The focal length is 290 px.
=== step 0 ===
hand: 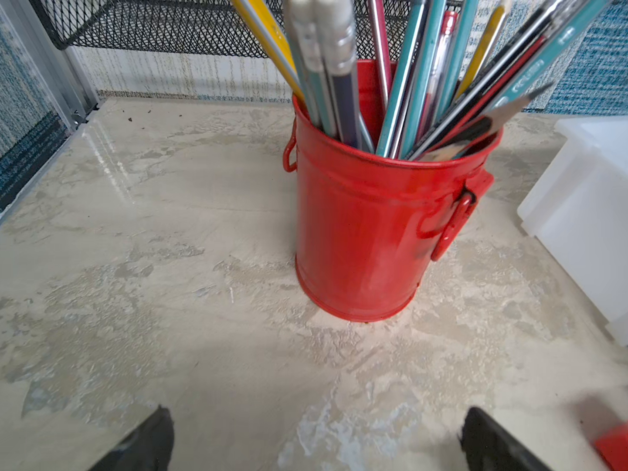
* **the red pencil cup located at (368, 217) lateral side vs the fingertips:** Right
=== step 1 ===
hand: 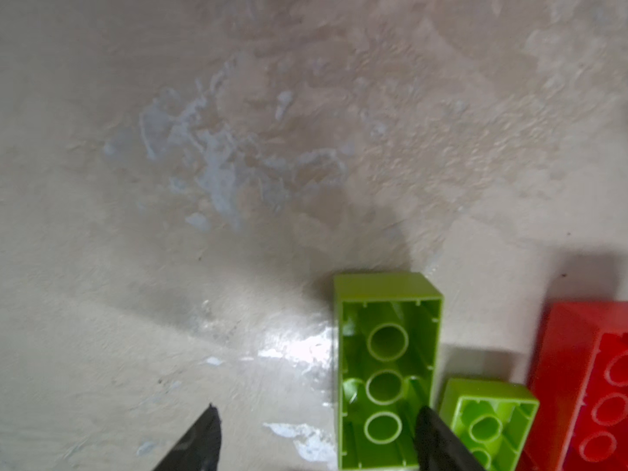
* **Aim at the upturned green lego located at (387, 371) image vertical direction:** Up
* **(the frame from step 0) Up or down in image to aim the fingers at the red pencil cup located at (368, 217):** Up
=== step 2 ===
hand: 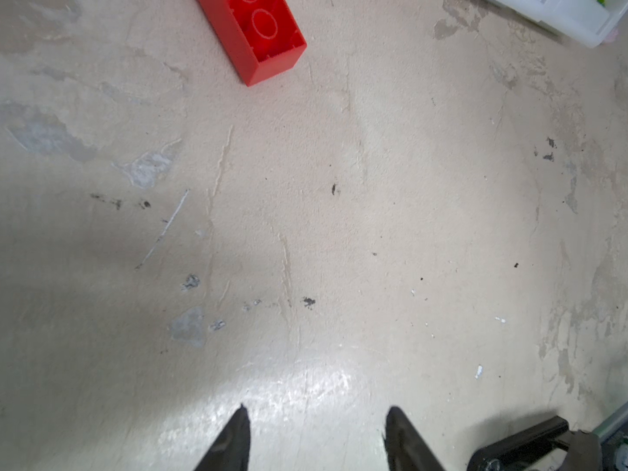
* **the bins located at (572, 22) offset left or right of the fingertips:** Right: 24 centimeters
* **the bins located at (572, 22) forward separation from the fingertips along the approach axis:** 27 centimeters
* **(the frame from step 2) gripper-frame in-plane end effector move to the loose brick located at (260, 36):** Left: 2 centimeters, up: 11 centimeters
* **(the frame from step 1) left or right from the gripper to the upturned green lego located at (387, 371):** Right
